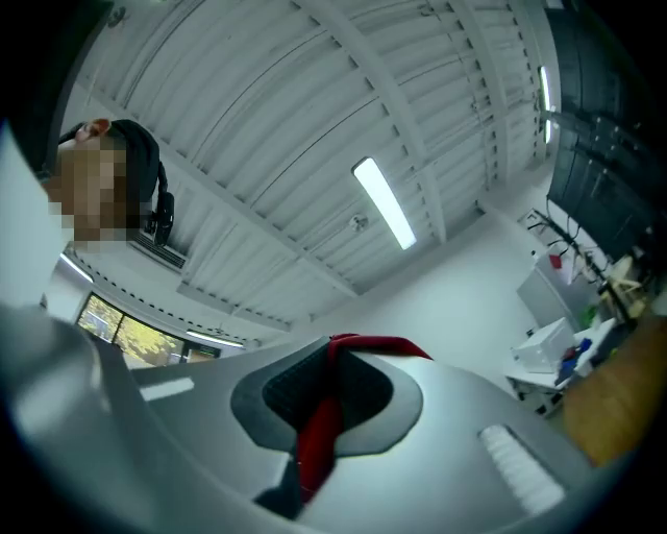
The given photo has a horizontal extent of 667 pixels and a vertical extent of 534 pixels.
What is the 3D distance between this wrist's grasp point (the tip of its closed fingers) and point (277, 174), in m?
1.564

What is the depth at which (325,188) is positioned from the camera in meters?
1.490

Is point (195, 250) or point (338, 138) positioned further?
point (195, 250)

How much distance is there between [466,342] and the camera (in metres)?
1.397

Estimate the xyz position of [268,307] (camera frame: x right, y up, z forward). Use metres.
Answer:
(-1.231, -0.813, 2.721)

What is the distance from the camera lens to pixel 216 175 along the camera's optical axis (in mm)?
1150

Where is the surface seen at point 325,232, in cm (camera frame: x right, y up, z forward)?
(-11.5, 36.9, 185.6)

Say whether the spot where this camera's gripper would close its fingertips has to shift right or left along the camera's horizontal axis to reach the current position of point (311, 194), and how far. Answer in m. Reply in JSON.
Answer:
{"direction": "left", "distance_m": 0.237}

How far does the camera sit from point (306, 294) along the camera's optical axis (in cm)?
265.6

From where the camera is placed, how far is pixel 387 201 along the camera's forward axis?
4.145ft

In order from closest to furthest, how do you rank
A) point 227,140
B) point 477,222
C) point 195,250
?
1. point 227,140
2. point 195,250
3. point 477,222

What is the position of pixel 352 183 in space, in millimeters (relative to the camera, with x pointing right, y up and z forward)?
(177, 812, 1499)

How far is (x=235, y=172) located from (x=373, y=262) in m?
2.105

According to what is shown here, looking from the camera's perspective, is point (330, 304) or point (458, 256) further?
point (330, 304)

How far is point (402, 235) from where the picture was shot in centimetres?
157.7

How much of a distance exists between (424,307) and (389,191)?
1582 millimetres

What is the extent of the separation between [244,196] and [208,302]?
1.881 meters

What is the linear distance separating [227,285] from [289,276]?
97.7cm

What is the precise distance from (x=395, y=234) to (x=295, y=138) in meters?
1.296

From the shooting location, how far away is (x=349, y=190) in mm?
1549

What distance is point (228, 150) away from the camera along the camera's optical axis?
104.0cm

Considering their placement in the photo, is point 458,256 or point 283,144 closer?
point 283,144

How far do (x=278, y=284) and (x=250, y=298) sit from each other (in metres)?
0.646

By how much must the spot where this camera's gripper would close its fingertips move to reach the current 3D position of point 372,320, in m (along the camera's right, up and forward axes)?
(0.572, -0.823, 2.177)

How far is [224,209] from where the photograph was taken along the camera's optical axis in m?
1.203

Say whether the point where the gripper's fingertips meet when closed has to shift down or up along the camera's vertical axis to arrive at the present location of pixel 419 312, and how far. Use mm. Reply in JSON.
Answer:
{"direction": "down", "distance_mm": 613}

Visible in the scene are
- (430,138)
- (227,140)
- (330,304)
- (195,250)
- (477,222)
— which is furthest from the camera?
(330,304)
